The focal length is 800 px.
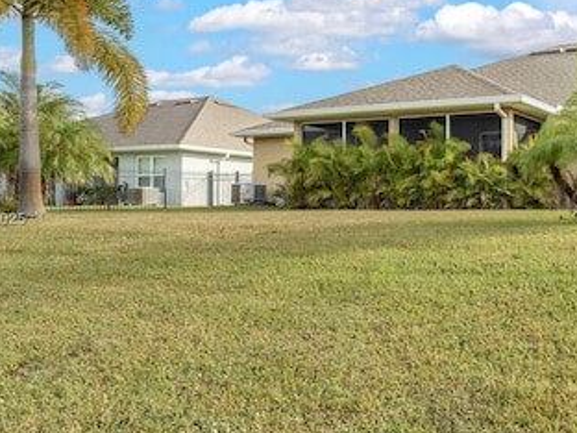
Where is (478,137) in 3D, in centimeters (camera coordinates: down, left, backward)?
(-201, -484, -2015)

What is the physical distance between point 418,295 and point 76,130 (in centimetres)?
1630

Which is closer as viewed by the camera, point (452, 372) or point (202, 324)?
point (452, 372)

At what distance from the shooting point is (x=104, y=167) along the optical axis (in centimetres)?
2354

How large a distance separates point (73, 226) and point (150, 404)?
923 centimetres

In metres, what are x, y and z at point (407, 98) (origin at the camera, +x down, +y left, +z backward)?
(-3.09, -3.14, -20.96)

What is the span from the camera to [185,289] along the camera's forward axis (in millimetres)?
7633

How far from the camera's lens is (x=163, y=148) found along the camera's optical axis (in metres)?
32.0

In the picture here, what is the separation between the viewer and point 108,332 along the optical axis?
21.3ft

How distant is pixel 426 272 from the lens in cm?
718

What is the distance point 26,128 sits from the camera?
1625 centimetres

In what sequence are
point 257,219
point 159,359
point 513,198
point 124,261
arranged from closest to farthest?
point 159,359, point 124,261, point 257,219, point 513,198

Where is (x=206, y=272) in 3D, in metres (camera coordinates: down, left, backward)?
(0.57, 0.81, -8.22)

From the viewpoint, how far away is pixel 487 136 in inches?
789

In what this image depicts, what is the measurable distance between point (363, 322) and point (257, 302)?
3.90ft

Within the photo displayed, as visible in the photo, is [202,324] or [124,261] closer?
[202,324]

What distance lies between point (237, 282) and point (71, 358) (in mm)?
2009

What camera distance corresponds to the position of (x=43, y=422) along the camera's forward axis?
4979 mm

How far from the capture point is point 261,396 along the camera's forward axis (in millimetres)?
4897

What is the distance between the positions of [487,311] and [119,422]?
8.92ft

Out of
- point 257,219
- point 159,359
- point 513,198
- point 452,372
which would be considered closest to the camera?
point 452,372

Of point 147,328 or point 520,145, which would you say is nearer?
point 147,328

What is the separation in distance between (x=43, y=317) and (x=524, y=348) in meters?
4.12
